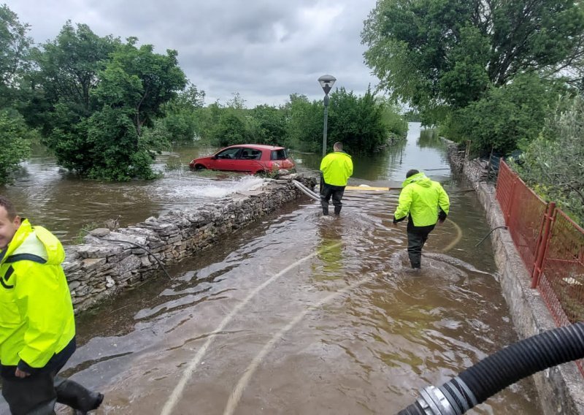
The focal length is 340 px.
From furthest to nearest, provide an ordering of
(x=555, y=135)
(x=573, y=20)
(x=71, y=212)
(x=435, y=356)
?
(x=573, y=20) → (x=71, y=212) → (x=555, y=135) → (x=435, y=356)

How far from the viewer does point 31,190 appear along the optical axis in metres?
11.7

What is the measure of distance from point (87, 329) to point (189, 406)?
76.4 inches

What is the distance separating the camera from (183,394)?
3078mm

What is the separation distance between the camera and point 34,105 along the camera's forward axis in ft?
46.1

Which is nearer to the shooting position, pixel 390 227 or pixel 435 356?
pixel 435 356

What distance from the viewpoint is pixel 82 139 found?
44.7 feet

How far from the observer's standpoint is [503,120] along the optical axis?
12891mm

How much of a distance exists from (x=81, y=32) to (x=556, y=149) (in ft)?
53.4

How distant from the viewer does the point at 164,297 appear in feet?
16.1

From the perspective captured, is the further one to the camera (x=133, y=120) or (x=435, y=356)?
(x=133, y=120)

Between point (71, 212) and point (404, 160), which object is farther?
point (404, 160)

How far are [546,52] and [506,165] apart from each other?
1196 centimetres

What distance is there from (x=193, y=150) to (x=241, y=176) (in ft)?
57.5

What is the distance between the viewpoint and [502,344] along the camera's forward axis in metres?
3.85

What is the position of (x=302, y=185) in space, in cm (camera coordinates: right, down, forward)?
(36, -76, 1151)

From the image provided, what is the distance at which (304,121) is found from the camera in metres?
29.1

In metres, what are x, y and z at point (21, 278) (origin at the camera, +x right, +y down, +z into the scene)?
(-1.61, 0.42, 2.01)

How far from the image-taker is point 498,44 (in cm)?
1733

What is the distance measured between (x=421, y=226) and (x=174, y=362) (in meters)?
4.05

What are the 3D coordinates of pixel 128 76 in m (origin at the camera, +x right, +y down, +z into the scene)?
(-5.94, -4.77, 12.33)

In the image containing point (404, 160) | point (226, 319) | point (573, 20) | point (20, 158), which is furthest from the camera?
point (404, 160)

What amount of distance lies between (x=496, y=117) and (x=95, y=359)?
14852mm
